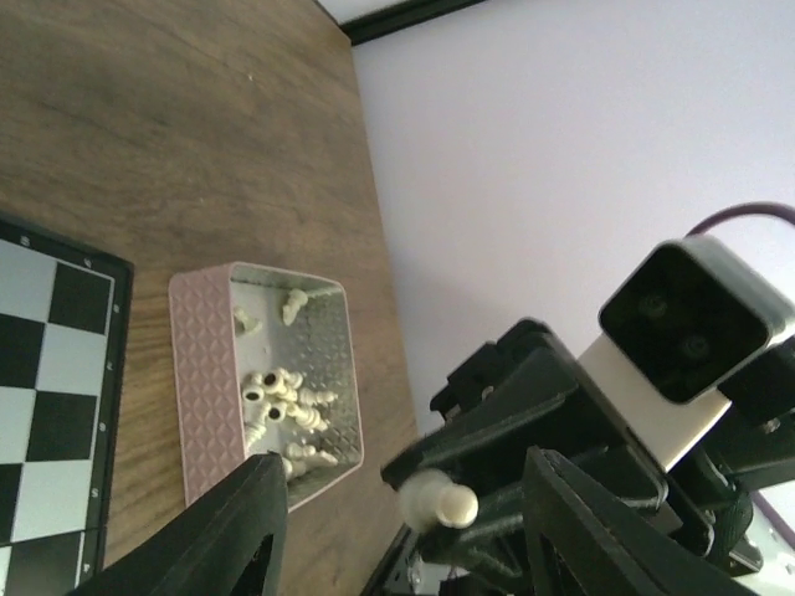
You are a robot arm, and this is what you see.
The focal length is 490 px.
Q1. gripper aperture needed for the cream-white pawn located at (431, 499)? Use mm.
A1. around 14 mm

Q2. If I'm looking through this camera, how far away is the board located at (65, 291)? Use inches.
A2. around 9.4 in

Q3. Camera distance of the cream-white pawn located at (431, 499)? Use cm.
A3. around 11.8 cm

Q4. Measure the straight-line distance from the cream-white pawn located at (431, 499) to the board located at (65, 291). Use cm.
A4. around 22.0 cm

